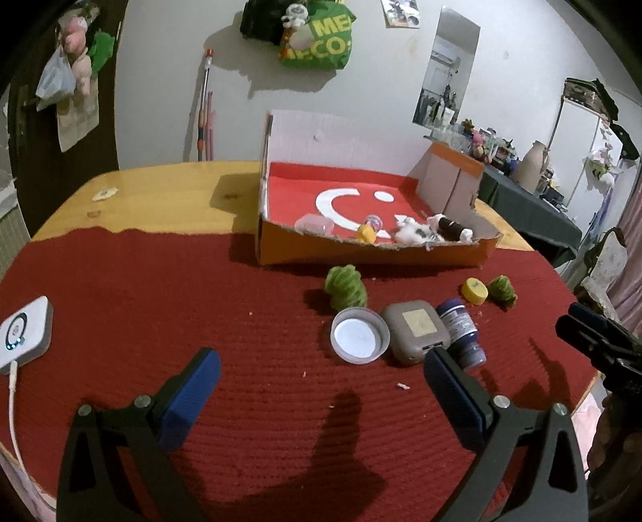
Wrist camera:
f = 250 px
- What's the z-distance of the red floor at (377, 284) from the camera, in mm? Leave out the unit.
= 218
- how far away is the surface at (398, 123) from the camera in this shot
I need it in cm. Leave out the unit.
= 114.2
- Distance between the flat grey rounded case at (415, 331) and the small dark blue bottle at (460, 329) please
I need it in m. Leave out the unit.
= 0.039
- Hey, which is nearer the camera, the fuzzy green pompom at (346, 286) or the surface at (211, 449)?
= surface at (211, 449)
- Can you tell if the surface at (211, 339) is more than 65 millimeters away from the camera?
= yes
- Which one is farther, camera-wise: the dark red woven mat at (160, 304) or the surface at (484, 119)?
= surface at (484, 119)
